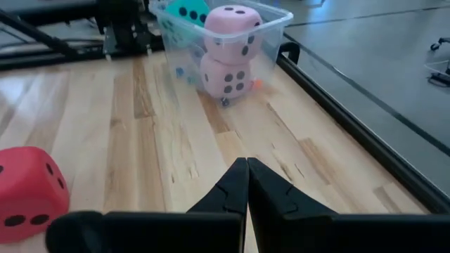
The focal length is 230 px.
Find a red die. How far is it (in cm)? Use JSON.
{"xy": [33, 186], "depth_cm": 24.1}
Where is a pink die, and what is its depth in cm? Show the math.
Position in the image: (226, 78)
Edges: (200, 72), (251, 85)
Size in the image = √((251 − 200)² + (85 − 72)²) = 53 px
True size ≈ 10.5 cm
Distance from the camera = focal length × true size ÷ size in the image = 230 × 10.5 ÷ 53 = 45.6 cm
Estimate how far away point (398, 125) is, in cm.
169.4
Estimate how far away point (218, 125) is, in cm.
41.7
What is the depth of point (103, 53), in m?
0.597
